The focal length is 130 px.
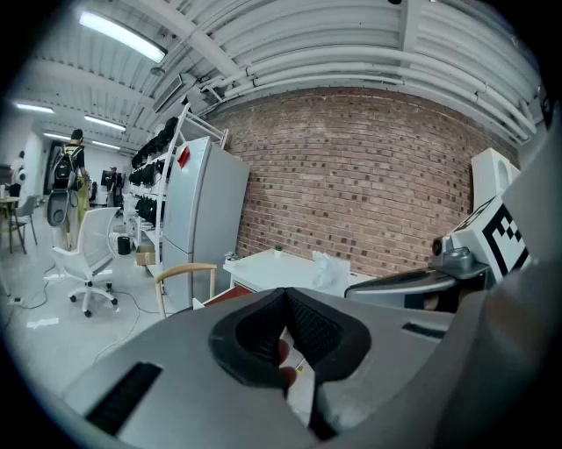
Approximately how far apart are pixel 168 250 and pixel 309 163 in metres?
1.500

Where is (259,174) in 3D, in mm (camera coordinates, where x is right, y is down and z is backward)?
(-243, -512, -1323)

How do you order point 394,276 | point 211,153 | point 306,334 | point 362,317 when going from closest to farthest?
point 362,317 → point 306,334 → point 394,276 → point 211,153

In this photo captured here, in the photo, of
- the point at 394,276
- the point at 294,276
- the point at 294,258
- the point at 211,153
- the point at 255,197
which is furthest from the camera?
the point at 255,197

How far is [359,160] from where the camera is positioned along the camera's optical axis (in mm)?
945

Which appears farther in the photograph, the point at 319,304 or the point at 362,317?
the point at 319,304

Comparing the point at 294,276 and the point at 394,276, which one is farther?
the point at 294,276

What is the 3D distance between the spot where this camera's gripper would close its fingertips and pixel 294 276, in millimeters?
708

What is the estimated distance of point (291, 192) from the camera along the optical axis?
3.893 feet

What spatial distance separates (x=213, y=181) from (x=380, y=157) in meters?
1.347

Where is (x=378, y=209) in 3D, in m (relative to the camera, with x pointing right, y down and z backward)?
(0.742, -0.116, -0.903)

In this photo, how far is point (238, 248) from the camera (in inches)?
56.08

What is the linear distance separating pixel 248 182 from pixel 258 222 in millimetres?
450

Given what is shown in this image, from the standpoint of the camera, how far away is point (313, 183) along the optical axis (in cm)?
110.6

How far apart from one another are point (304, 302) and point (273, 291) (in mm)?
29

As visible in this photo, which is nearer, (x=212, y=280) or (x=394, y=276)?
(x=394, y=276)

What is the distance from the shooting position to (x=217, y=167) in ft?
3.020

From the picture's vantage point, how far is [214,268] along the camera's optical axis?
0.777m

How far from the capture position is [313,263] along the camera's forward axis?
1044 millimetres

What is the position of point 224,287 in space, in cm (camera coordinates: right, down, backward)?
(-62.7, 68.2, -127.8)

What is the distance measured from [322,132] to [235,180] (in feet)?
3.000

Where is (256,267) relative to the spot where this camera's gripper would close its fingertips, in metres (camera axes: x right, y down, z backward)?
(-0.165, 0.213, -0.660)

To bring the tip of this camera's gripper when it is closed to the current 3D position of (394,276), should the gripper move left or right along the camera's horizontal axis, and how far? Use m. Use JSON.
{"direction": "right", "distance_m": 0.116}

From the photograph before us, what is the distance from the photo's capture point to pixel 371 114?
852mm

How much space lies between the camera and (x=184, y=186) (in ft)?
2.780

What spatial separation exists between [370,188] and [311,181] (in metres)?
0.490

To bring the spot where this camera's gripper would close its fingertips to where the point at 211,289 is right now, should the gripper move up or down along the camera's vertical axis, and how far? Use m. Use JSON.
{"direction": "down", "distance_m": 0.397}
